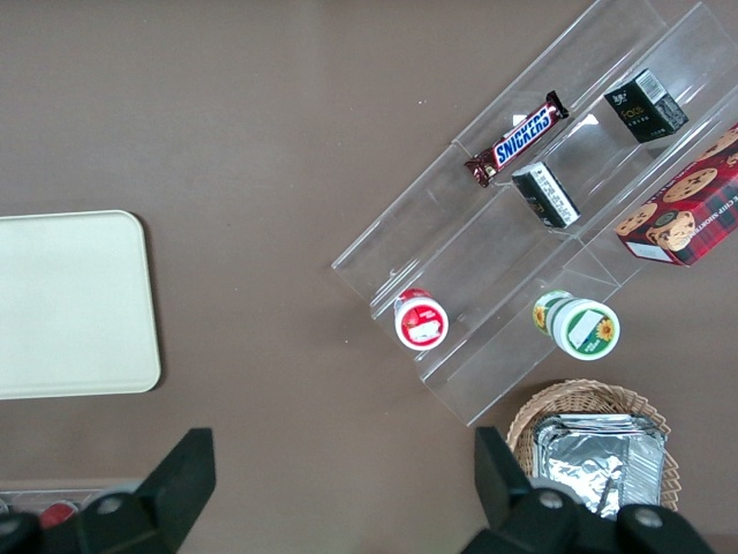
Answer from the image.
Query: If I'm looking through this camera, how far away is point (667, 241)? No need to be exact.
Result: approx. 0.39 m
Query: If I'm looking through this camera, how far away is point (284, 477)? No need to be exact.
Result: approx. 0.67 m
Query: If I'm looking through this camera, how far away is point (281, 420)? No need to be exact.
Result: approx. 0.66 m
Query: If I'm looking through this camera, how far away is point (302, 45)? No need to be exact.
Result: approx. 0.58 m
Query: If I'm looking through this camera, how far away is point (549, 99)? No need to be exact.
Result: approx. 0.49 m
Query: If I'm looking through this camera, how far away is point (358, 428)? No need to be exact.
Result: approx. 0.66 m
